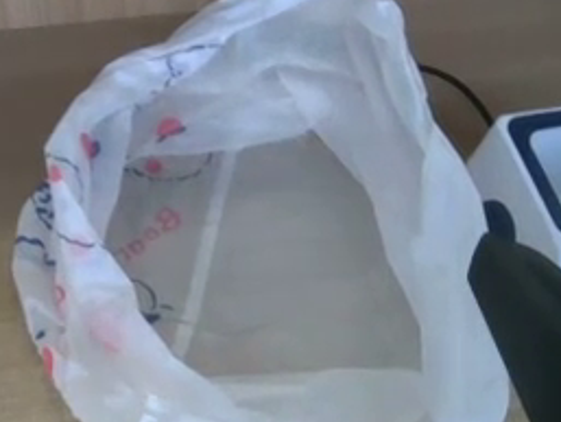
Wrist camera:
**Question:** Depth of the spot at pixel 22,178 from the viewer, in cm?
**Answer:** 46.3

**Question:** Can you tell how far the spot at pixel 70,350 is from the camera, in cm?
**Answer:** 34.2

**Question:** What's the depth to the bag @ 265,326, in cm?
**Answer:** 42.9

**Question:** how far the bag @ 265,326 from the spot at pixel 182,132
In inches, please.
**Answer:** 5.9

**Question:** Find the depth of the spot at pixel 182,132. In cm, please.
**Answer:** 49.6

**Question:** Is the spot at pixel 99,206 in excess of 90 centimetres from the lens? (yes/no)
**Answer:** no

